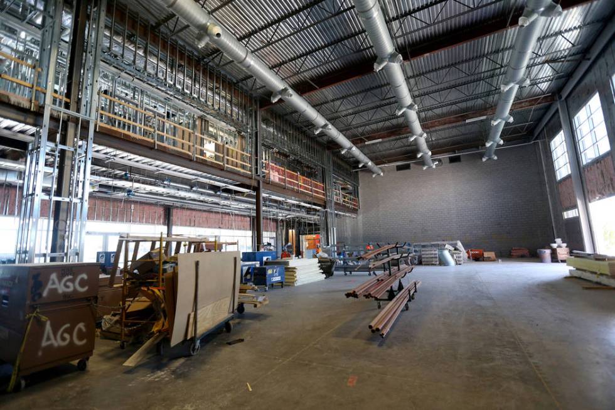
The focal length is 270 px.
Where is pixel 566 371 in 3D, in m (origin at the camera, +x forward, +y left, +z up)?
(3.33, -3.16, -2.02)

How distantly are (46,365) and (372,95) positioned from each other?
1693cm

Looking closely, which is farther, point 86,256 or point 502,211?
point 502,211

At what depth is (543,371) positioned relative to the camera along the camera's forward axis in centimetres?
336

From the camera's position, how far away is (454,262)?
17625mm

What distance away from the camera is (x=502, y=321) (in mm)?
5438

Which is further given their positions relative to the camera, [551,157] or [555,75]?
[551,157]

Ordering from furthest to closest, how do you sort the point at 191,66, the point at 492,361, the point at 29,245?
the point at 191,66 → the point at 29,245 → the point at 492,361

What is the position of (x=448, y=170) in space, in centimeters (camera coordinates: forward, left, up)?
(2419, -1247, 305)

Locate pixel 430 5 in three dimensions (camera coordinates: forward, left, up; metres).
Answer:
(10.05, -4.54, 7.32)

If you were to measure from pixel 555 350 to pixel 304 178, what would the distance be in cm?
1582

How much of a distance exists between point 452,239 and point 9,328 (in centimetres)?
2538

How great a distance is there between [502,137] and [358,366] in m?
25.3

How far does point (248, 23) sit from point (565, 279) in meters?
15.4

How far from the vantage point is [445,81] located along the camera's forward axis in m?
14.9

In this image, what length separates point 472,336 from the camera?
471cm

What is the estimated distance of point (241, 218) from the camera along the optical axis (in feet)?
73.7

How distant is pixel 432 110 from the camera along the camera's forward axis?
1795 cm

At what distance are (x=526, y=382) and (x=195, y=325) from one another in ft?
14.6

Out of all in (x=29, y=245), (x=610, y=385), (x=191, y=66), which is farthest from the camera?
(x=191, y=66)

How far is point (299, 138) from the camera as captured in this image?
64.7 feet

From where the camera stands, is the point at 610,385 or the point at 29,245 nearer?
the point at 610,385

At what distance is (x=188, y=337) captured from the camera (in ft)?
13.9
